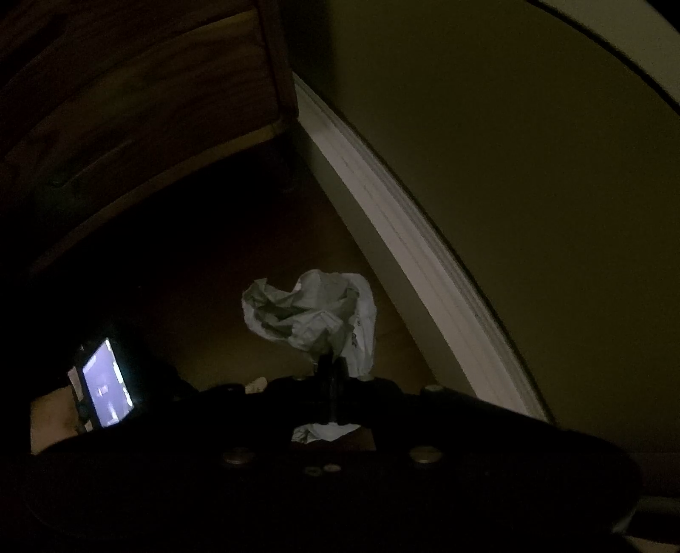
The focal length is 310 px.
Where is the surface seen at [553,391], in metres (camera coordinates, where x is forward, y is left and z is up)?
(0.212, -0.188, -0.086)

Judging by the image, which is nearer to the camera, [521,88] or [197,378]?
[521,88]

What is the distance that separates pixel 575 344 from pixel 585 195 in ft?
0.356

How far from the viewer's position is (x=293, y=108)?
0.282 metres

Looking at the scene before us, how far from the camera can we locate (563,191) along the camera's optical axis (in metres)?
0.134

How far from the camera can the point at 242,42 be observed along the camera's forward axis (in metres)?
0.196

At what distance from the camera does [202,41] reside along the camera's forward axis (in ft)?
0.584

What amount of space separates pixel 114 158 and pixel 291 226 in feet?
0.955

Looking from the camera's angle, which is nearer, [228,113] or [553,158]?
[553,158]

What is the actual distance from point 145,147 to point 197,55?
4.08 inches

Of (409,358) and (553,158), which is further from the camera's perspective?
(409,358)

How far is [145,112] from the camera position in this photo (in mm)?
209

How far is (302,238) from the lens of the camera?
1.527 ft

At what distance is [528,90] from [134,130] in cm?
31.2

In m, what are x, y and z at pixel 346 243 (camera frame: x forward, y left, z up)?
(0.453, -0.014, 0.071)

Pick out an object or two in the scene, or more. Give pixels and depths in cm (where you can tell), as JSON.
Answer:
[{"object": "olive wall", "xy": [531, 169]}, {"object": "crumpled white paper wad", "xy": [310, 314], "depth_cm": 13.0}, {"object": "white baseboard", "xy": [404, 238]}, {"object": "small lit screen", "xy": [106, 383]}]

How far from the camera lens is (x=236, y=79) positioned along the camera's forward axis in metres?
0.226

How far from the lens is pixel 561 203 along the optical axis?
0.140 metres
